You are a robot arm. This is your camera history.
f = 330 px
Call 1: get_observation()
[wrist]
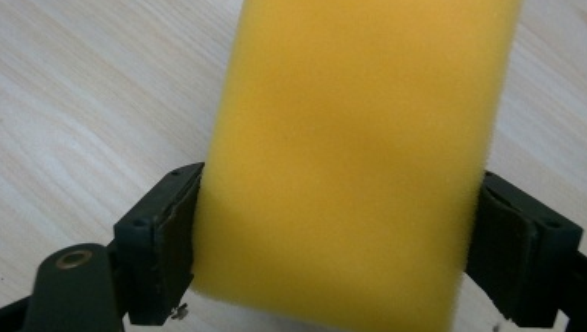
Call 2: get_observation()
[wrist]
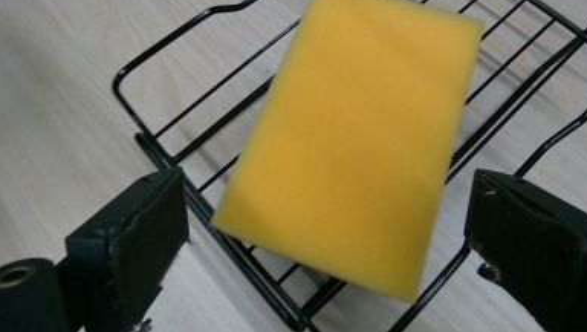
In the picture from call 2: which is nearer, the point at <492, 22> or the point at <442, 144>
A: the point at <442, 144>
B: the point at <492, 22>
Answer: A
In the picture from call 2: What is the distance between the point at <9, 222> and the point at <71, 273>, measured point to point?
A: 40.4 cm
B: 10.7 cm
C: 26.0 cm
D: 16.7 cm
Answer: D
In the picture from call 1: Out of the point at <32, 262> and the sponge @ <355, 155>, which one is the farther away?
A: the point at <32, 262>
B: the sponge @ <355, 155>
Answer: A
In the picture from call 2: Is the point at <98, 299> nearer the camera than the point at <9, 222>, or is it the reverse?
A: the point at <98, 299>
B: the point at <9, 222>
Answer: A
